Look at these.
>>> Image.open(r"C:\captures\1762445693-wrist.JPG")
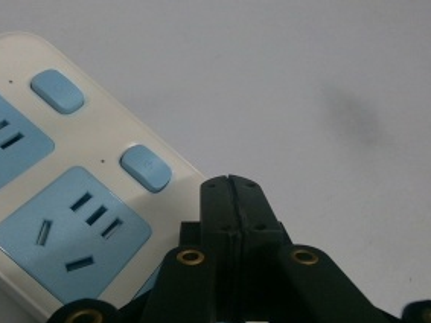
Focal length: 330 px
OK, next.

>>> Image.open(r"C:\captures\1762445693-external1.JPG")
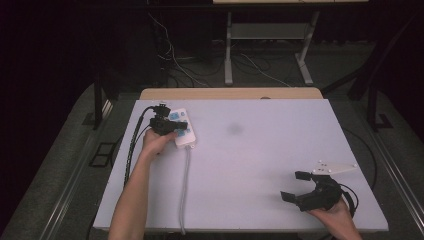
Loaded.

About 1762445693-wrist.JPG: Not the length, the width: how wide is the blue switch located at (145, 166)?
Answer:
1.2 cm.
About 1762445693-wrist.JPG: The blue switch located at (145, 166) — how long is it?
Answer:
1.9 cm.
